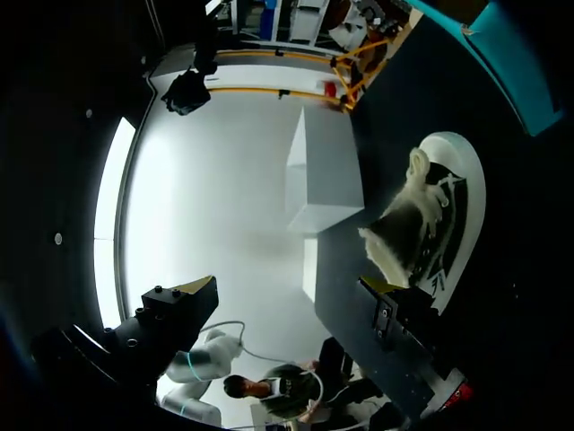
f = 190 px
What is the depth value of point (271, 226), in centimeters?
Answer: 163
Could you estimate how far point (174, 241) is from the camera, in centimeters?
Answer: 150
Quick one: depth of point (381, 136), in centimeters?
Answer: 34
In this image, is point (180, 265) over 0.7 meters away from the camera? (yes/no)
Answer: Yes
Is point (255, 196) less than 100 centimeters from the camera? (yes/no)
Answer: No
